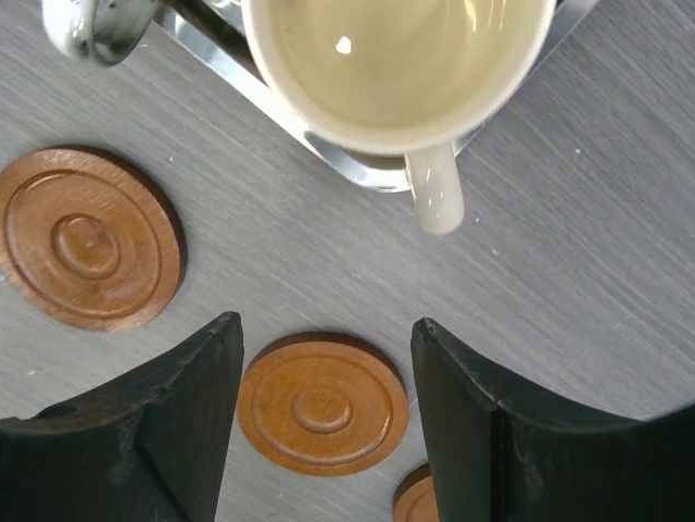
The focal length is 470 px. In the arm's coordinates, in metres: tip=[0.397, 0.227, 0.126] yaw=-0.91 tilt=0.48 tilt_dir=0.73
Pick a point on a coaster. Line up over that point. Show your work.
Coaster: pixel (80, 225)
Where the gripper would land: (336, 219)
Error right in the image ≈ -0.141 m
Error up in the image ≈ -0.003 m
Image right, in the arm's axes = (cos(yaw), sin(yaw)) = (cos(-0.91), sin(-0.91)) = (0.614, -0.790)
Image up, in the arm's axes = (-sin(yaw), cos(yaw)) = (0.790, 0.614)
Move = error right × image right + error up × image up = -0.141 × (0.614, -0.790) + (-0.003) × (0.790, 0.614) = (-0.089, 0.110) m
Goal = tip + move = (0.397, 0.227) + (-0.089, 0.110) = (0.308, 0.337) m
Length of the move = √((-0.089)² + 0.110²) = 0.141 m
Lined up before the move (within 0.02 m)? 0.141 ≥ 0.02, so no
